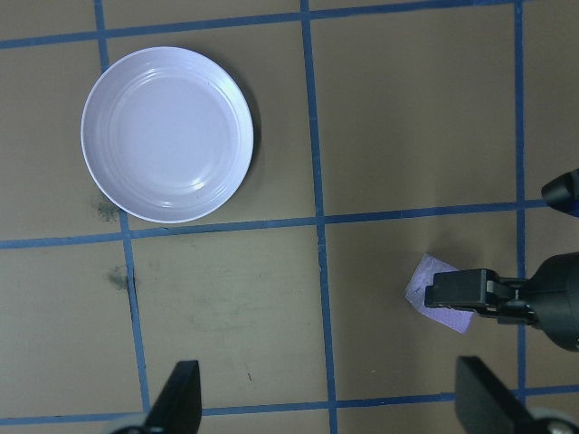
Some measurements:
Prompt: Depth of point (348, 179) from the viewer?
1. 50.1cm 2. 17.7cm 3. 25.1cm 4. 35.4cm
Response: 1. 50.1cm

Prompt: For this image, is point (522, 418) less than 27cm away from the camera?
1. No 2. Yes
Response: 2. Yes

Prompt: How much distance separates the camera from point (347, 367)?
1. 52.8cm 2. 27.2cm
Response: 1. 52.8cm

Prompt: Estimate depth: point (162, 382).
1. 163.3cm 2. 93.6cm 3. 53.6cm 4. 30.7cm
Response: 3. 53.6cm

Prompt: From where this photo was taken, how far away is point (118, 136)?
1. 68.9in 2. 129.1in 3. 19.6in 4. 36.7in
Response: 3. 19.6in

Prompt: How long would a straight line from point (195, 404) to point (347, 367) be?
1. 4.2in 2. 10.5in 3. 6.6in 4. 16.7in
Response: 4. 16.7in

